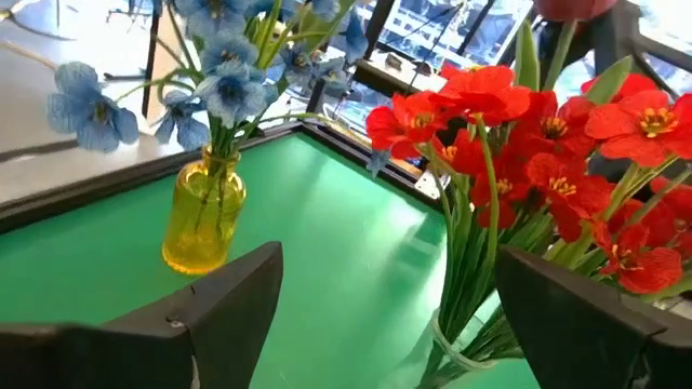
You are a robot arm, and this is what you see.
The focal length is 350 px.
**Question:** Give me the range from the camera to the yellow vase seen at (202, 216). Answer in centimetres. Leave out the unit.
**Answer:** 31.9

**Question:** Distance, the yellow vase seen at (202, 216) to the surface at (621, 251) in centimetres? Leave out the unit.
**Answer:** 30.2

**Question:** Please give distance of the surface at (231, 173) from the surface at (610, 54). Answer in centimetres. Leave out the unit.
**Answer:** 41.1

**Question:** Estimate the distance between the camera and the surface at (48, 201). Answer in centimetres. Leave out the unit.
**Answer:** 36.2

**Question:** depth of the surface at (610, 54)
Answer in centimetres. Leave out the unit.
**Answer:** 36.9

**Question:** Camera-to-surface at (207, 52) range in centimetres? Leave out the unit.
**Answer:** 24.0

